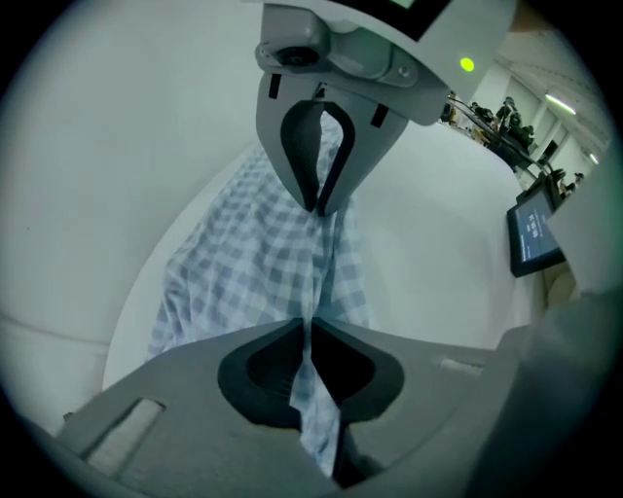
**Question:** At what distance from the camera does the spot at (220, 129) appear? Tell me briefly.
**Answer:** Estimated at 28.7 centimeters.

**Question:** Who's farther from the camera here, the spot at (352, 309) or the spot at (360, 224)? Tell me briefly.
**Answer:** Probably the spot at (360, 224).

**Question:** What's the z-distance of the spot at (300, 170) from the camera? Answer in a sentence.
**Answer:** It's 10.9 centimeters away.

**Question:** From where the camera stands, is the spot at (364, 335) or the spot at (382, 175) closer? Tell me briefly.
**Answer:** The spot at (364, 335), I think.

